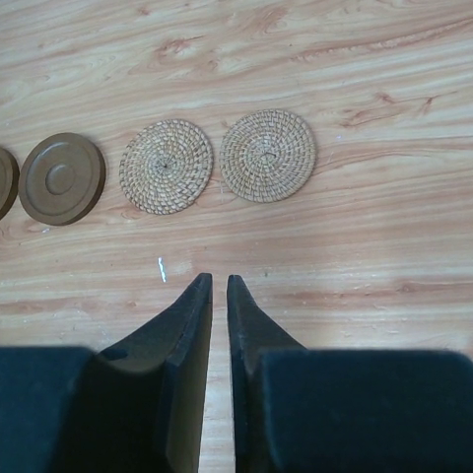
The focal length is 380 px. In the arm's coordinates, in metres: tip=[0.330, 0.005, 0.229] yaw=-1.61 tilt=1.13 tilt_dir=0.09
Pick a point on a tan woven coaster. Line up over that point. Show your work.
Tan woven coaster: pixel (167, 160)
Going straight down, the gripper lands at: (286, 310)
Offset right in the picture: about -0.121 m
Offset up in the picture: about 0.158 m
Picture right, in the arm's axes = (cos(yaw), sin(yaw)) = (cos(-1.61), sin(-1.61)) = (-0.039, -0.999)
Picture up, in the arm's axes = (-sin(yaw), cos(yaw)) = (0.999, -0.039)
Move = offset right * picture right + offset up * picture up = -0.121 * (-0.039, -0.999) + 0.158 * (0.999, -0.039) = (0.163, 0.115) m
Goal = tip + move = (0.330, 0.005) + (0.163, 0.115) = (0.493, 0.120) m
Distance to move = sqrt(0.163^2 + 0.115^2) = 0.199 m
Lined up before the move (within 0.02 m)? 0.199 >= 0.02, so no
